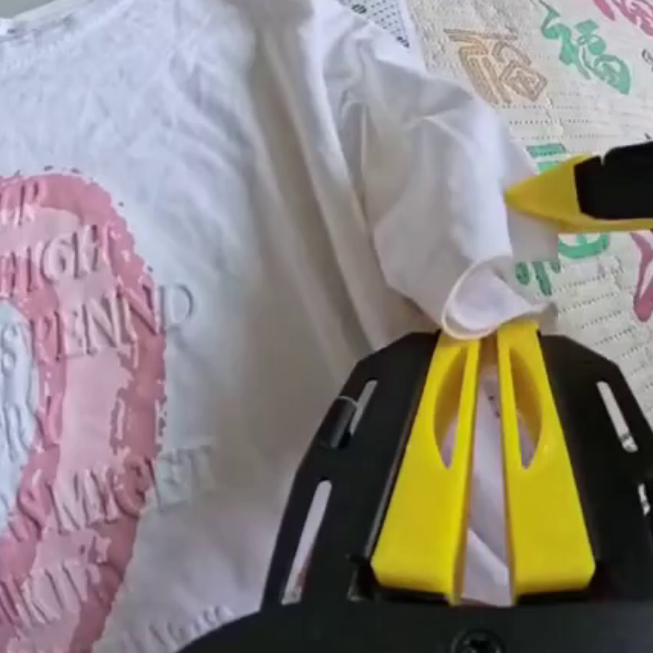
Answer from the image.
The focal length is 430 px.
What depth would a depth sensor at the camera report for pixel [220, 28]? That's 9.5 inches.
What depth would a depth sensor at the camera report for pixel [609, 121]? That's 11.8 inches.
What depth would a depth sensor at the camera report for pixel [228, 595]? That's 6.8 inches.
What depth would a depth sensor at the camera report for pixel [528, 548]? That's 2.3 inches.
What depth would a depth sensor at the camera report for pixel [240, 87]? That's 9.1 inches.
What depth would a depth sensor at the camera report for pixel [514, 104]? That's 11.1 inches.
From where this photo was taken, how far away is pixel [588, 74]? It's roughly 12.3 inches from the lens.
